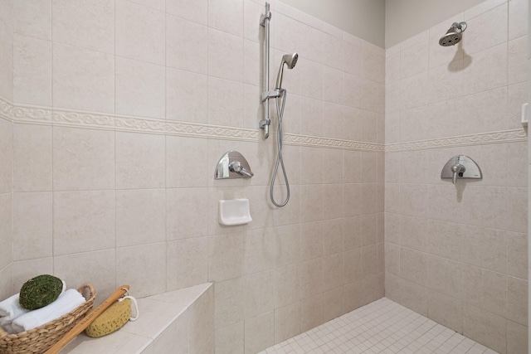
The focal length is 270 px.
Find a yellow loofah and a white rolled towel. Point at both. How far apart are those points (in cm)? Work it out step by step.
Yellow loofah: pixel (110, 319), depth ≈ 94.0 cm
White rolled towel: pixel (49, 311), depth ≈ 84.4 cm
Difference across the image ≈ 15.5 cm
Depth difference = 94.0 − 84.4 = 9.6 cm
Distance = √(difference across the image² + depth difference²) = √(15.5² + 9.6²) = 18.2 cm
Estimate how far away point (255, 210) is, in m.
1.41
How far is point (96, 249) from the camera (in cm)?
108.7
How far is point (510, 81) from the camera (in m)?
1.36
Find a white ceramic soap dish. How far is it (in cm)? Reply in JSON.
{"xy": [234, 212], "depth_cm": 135.5}
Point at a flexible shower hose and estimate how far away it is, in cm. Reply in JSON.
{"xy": [280, 148], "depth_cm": 141.6}
